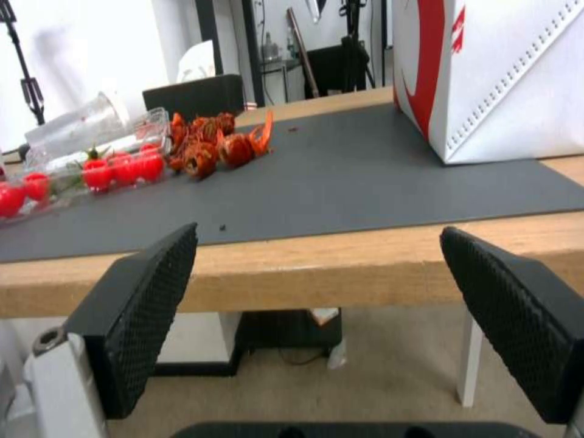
**Question:** Between point (x=31, y=73) and point (x=176, y=398), which is at greater depth?
**Answer:** Point (x=176, y=398)

**Question:** Between point (x=77, y=29) and point (x=337, y=366), which is at greater depth?
**Answer:** Point (x=337, y=366)

**Question:** Between point (x=397, y=115) and point (x=432, y=133), which is at greater depth?
**Answer:** Point (x=397, y=115)

**Question:** If I drew a straight line from point (x=316, y=347) to point (x=31, y=73), how long would it be?
**Answer:** ~114.7 cm

